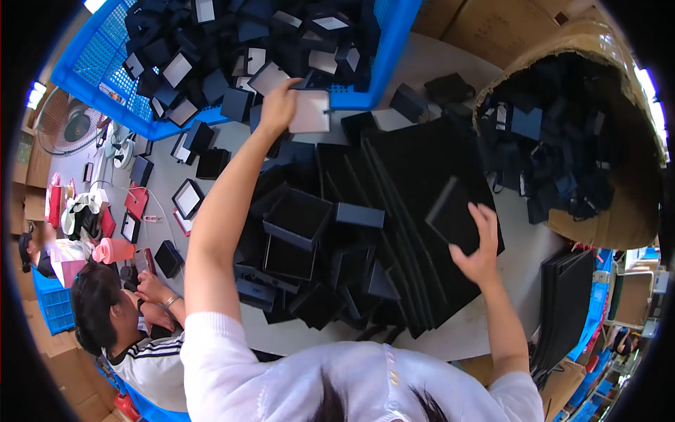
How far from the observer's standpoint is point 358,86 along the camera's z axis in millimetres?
549

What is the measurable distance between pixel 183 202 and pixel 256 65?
44.0cm

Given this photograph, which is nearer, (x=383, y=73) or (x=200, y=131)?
(x=383, y=73)

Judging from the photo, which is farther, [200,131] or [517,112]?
[200,131]

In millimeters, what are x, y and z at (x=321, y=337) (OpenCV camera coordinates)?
(-67, 329, 518)

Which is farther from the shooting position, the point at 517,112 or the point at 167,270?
the point at 167,270

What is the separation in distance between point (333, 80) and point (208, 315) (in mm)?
630

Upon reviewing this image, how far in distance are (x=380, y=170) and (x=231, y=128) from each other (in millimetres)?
469

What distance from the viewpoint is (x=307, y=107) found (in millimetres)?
377

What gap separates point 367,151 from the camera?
0.458m

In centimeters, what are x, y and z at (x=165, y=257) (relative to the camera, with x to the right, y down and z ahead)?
(-54.9, 12.9, 48.1)

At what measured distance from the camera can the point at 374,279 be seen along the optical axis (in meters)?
0.468

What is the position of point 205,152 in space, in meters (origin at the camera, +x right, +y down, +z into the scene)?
(-0.409, -0.183, 0.516)

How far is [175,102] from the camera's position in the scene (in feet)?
1.362

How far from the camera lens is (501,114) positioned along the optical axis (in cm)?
46.7

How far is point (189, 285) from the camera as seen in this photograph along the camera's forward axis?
0.211m

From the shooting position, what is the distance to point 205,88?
458mm

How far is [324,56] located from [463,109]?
1.548 feet

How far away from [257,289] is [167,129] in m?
0.607

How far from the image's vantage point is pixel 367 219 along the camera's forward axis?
37.7 centimetres

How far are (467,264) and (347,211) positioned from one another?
227 mm
